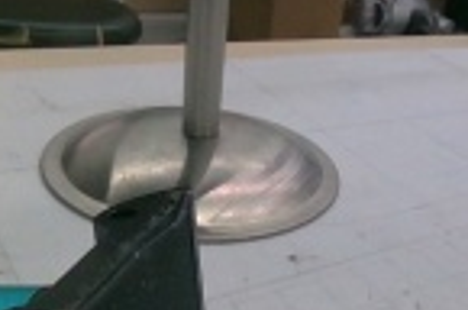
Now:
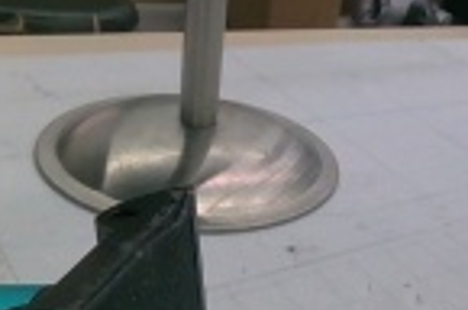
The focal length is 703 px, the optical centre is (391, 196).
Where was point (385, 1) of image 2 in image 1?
[387, 9]
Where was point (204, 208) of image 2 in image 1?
[206, 218]
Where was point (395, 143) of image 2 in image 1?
[395, 152]
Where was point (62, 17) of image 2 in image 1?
[67, 29]
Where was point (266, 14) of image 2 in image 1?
[268, 24]
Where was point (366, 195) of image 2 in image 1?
[366, 204]
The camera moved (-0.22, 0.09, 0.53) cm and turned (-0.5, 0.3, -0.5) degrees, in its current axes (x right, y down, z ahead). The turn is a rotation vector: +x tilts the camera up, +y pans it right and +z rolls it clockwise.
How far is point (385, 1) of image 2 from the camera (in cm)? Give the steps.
Match in image 1: (387, 9)
Lens distortion: small
Without the rotation = (387, 9) rotated by (0.5, -0.3, 0.5) degrees = (385, 2)
Disparity in y = 2 - 1 = 1 px, too small to triangulate
Depth by eye: about 262.6 cm
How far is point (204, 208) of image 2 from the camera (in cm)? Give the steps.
Match in image 1: (206, 218)
Lens distortion: small
Without the rotation = (206, 218) rotated by (0.5, -0.3, 0.5) degrees = (202, 210)
Disparity in x = 202 - 204 = -2 px, too small to triangulate
Depth by eye: about 31.6 cm
